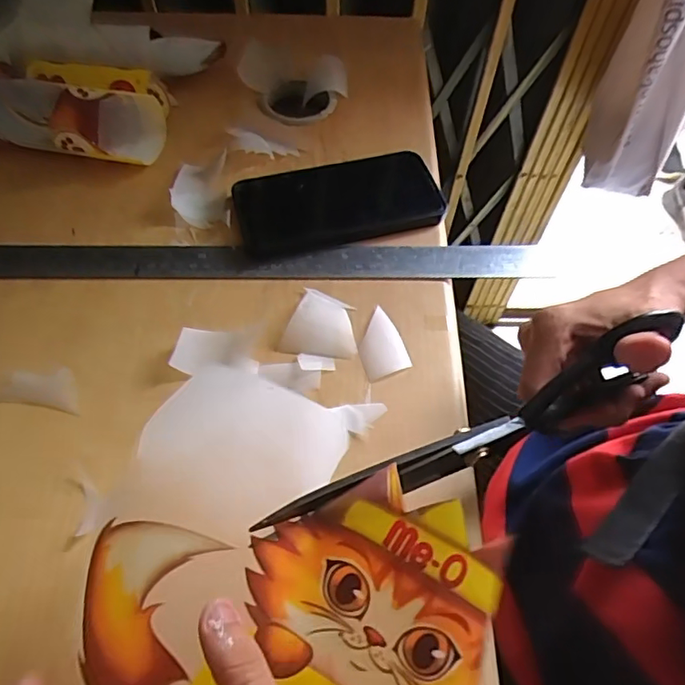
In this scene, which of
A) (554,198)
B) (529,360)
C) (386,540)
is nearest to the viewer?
(386,540)

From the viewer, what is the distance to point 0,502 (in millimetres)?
292

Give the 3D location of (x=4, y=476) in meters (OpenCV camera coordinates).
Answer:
(-0.191, 0.076, 0.300)

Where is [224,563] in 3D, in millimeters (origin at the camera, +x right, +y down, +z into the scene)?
(-49, 91, 222)

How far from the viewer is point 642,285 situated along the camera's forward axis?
33.1 centimetres

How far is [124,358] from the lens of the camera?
1.129 feet

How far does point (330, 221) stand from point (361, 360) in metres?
0.114

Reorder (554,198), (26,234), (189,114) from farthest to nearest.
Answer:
(554,198), (189,114), (26,234)

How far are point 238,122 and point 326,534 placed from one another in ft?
1.184

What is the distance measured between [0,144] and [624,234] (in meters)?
1.473

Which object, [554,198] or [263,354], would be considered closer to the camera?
[263,354]

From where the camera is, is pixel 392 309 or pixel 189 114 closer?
pixel 392 309

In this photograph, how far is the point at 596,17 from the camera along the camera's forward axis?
0.683 m

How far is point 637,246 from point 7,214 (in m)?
1.511

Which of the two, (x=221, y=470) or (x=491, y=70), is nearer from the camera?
(x=221, y=470)

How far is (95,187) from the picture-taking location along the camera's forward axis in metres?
0.415

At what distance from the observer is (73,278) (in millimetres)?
373

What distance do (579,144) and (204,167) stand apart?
65.4 cm

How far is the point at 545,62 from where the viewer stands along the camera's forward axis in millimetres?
730

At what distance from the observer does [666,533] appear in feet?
1.043

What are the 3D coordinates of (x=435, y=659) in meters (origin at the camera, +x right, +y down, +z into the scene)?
(0.037, 0.126, 0.219)

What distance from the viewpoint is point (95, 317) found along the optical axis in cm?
35.8

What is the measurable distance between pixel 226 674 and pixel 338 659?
0.182ft
